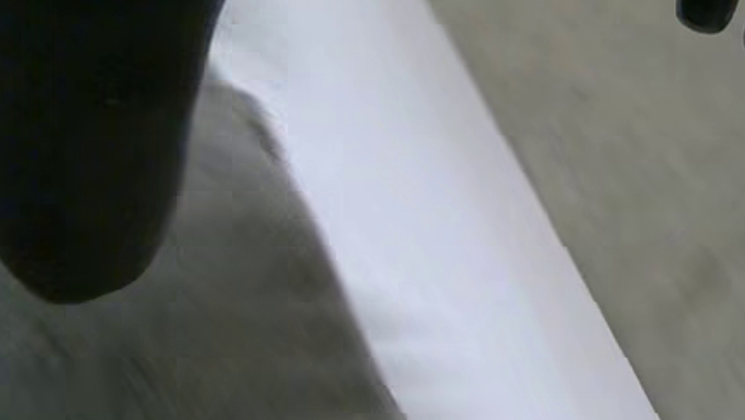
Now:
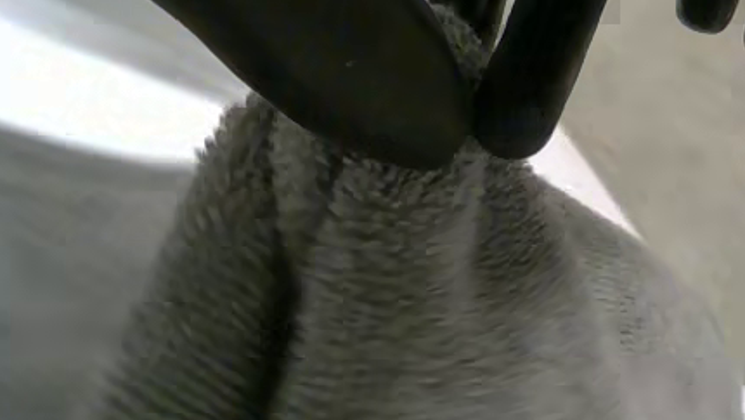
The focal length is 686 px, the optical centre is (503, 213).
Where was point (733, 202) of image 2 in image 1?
[615, 143]
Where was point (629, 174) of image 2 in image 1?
[519, 107]
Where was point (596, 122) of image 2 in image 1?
[492, 51]
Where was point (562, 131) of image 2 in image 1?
[456, 57]
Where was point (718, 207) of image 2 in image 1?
[600, 147]
